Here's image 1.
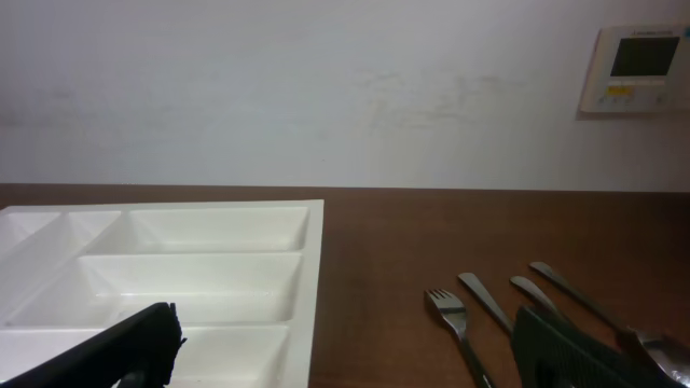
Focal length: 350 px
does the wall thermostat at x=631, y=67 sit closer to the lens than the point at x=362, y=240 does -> no
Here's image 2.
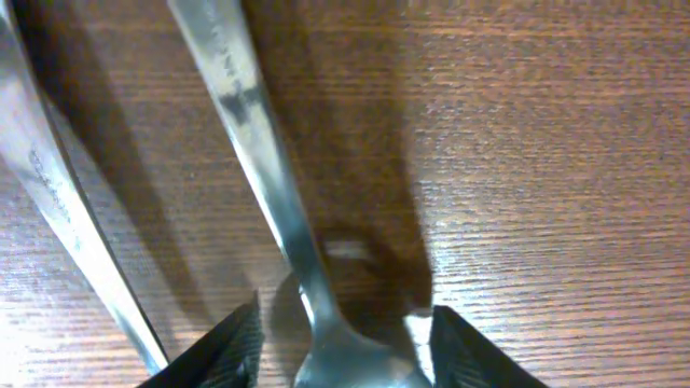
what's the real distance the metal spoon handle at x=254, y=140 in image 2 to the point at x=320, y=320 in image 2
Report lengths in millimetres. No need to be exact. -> 52 mm
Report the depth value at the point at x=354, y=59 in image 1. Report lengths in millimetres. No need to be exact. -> 568 mm
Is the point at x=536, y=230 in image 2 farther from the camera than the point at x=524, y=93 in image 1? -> no
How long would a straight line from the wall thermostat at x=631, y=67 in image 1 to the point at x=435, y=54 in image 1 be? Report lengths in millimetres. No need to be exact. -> 311 mm
